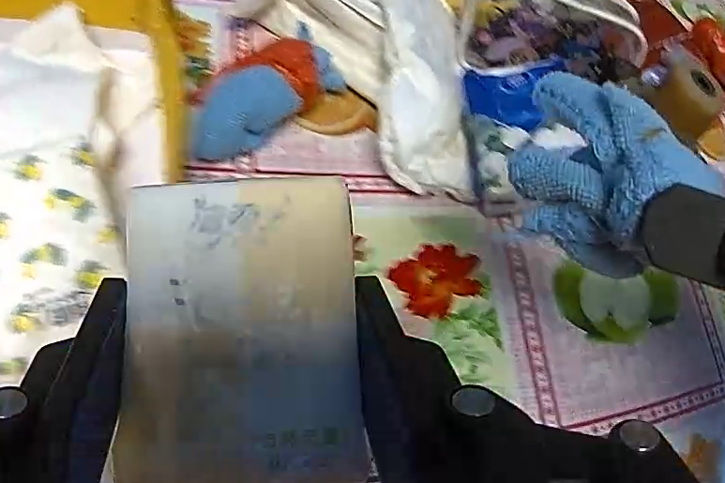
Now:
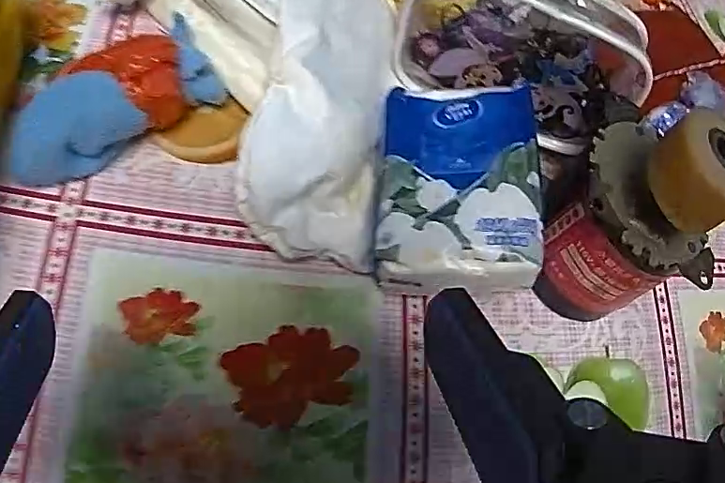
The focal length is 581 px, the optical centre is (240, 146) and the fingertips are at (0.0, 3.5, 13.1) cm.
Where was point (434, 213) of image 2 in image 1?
[517, 150]
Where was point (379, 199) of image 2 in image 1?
[473, 146]
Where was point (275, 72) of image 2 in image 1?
[394, 61]
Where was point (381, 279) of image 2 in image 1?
[485, 204]
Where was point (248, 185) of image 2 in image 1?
[393, 140]
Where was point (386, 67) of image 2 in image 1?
[454, 57]
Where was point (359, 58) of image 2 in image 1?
[439, 49]
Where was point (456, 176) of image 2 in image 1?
[525, 123]
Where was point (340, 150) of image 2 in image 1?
[446, 113]
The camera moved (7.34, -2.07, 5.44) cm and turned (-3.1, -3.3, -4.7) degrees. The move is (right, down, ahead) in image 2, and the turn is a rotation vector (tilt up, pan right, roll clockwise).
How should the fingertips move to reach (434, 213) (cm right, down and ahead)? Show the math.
Same point in image 1: (517, 150)
Lens distortion: too large to triangulate
Depth by eye: about 17.3 cm
Right of the camera: about 6.0 cm
Down from the camera: about 2.1 cm
Offset = (right, down, depth) - fingertips = (6.0, 2.1, 17.3) - (0.0, 3.5, 13.1) = (6.0, -1.4, 4.2) cm
Between the fingers? no
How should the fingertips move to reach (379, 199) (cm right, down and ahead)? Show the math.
Same point in image 1: (473, 146)
Lens distortion: too large to triangulate
Depth by eye: about 18.4 cm
Right of the camera = (x - centre x) * depth / focal length = (379 - 240) * 18.4 / 581 = 4.4 cm
Down from the camera = (y - centre y) * depth / focal length = (199 - 146) * 18.4 / 581 = 1.7 cm
Offset = (right, down, depth) - fingertips = (4.4, 1.7, 18.4) - (0.0, 3.5, 13.1) = (4.4, -1.8, 5.3) cm
Between the fingers? no
